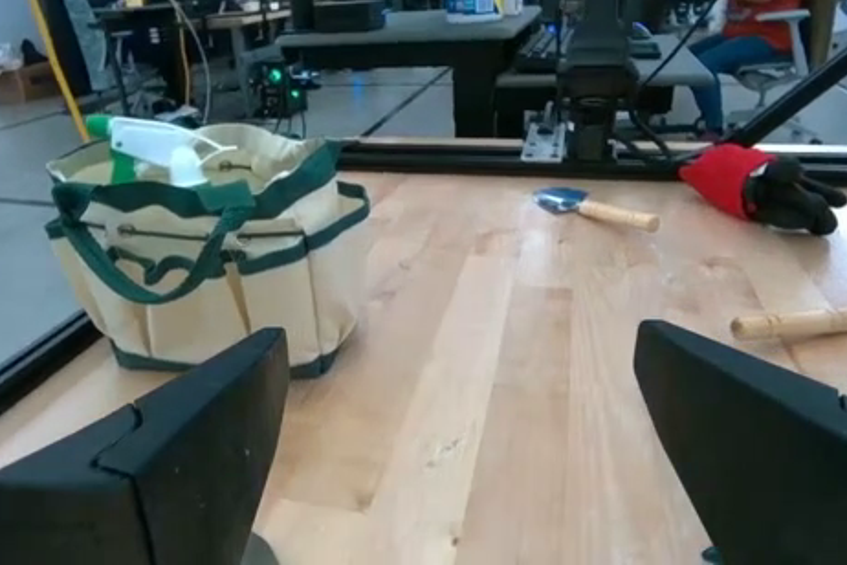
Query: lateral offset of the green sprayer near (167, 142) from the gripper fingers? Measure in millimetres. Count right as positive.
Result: -151
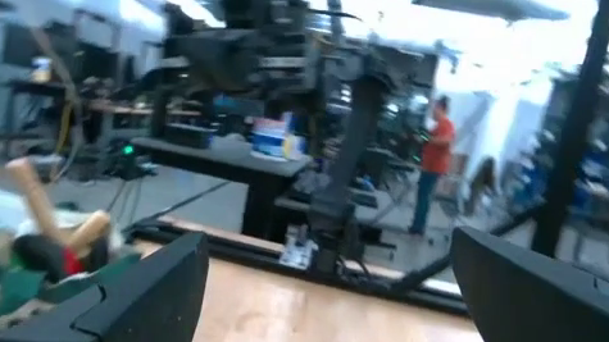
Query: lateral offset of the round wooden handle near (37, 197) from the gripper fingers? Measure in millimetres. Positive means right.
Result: -230
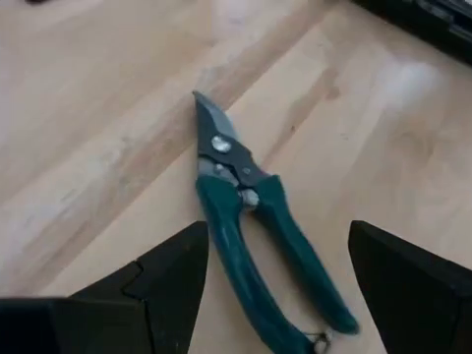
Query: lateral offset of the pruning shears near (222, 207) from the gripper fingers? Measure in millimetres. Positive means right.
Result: -22
